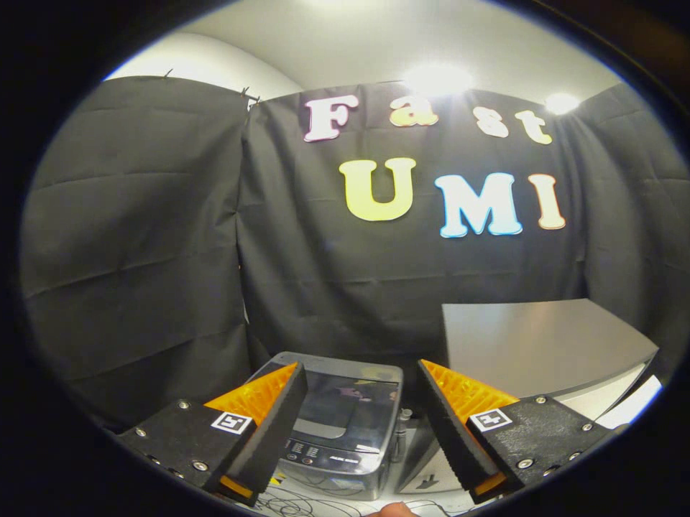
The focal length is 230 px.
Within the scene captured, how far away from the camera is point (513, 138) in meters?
0.712

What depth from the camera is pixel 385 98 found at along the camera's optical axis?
32.98 inches

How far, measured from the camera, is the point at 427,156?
842 millimetres

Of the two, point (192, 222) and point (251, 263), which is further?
point (251, 263)

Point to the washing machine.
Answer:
[344,431]

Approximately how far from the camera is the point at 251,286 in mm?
900

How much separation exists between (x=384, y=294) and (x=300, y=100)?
115.4 centimetres

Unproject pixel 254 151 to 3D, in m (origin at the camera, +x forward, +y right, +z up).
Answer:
(0.891, -0.424, 0.560)

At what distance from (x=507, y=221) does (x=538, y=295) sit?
1.331 ft

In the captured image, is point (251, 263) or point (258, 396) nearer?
point (258, 396)

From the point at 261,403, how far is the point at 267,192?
0.943m

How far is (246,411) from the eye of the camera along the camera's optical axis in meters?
0.078

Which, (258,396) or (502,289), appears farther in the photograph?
(502,289)

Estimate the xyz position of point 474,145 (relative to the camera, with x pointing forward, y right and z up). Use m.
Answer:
(0.777, 0.553, 0.578)

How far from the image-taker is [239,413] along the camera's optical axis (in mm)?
75

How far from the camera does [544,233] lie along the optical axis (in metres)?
0.706

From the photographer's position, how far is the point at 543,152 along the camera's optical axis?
663 mm

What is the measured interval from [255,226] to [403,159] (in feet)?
2.276

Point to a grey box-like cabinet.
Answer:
[537, 345]
